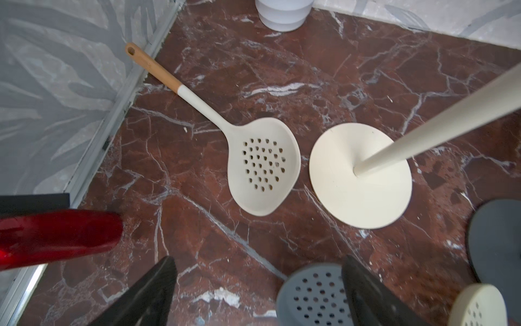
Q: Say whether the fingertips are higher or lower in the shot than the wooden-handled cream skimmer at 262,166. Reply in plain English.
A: In the shot, the fingertips appear lower than the wooden-handled cream skimmer at 262,166.
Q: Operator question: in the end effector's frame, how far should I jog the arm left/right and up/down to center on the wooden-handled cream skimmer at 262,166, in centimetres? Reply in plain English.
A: The alignment correction needed for the wooden-handled cream skimmer at 262,166 in the gripper's frame is 0.4 cm to the right and 2.4 cm down.
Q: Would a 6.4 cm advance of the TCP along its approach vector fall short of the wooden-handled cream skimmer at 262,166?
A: yes
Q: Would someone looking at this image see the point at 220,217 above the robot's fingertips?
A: Yes.
